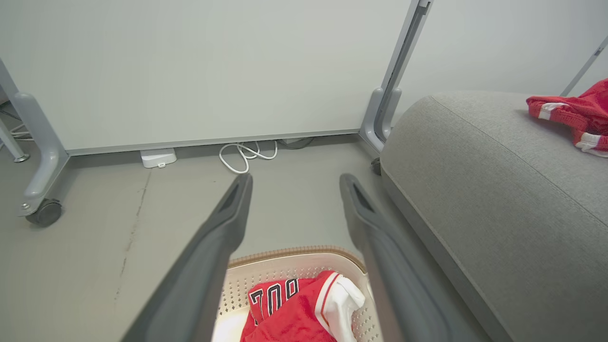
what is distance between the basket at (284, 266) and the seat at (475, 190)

around 364 mm

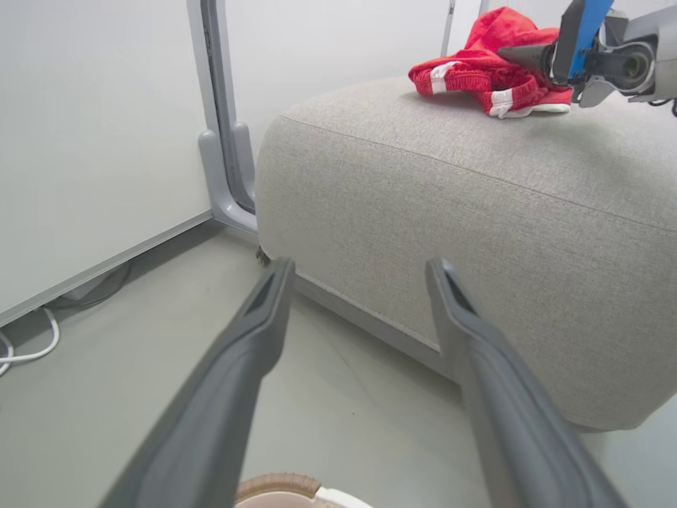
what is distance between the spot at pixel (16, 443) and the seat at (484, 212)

around 625 mm

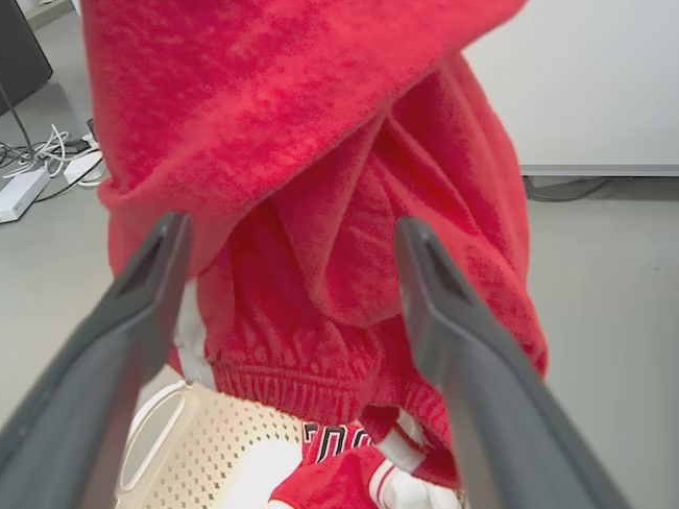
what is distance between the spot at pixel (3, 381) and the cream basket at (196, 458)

around 452 mm

